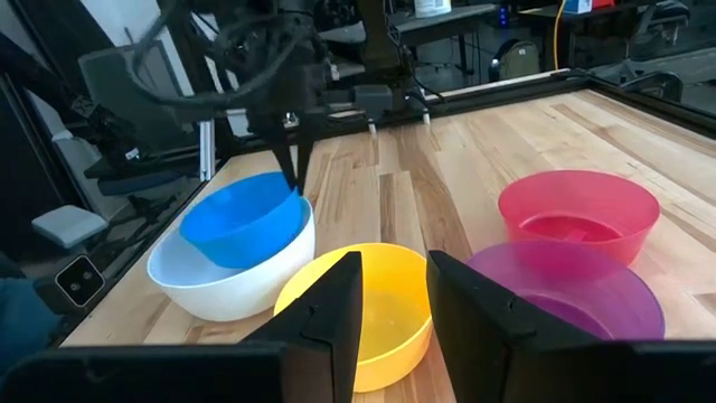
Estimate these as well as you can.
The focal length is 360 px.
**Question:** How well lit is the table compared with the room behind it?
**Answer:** The table is brightly lit, while the room behind it is noticeably darker.

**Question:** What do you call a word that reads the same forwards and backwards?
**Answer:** It's called a palindrome.

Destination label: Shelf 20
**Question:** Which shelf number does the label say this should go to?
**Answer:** The label says it should go to shelf 20.

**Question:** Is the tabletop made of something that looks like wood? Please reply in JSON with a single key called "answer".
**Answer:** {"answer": "yes"}

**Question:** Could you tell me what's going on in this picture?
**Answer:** Several colorful bowls sit on a wooden table in a workshop-like room, with a dark robotic gripper reaching toward a blue one and another gripper's fingers in the foreground.

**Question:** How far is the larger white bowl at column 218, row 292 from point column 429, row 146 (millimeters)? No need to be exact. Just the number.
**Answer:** 413

